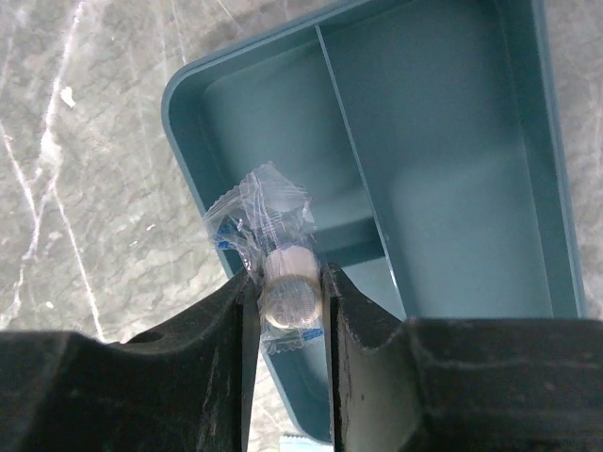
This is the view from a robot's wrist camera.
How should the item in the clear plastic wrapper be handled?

It should be gripped gently so that the wrapper does not tear and the contents are not crushed.

is pixel (406, 67) further away than 77mm from cam
Yes or no?

yes

In this photo, does pixel (171, 181) lie less than 100mm from the point the shot was taken from? Yes or no?

no

Tell me which of pixel (105, 232) and pixel (582, 54) sits nearer to the lens. Answer in a sentence.

Pixel (582, 54) is nearer the lens.

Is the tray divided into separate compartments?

Yes, it is.

How far does the packet at (271, 221) lie from the point of view of this shot in mm? Tell me briefly.

Looks like 133mm.

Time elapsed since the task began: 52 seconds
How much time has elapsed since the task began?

52 seconds have elapsed since the task began.

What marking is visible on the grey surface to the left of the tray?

Pale, marble-like veins

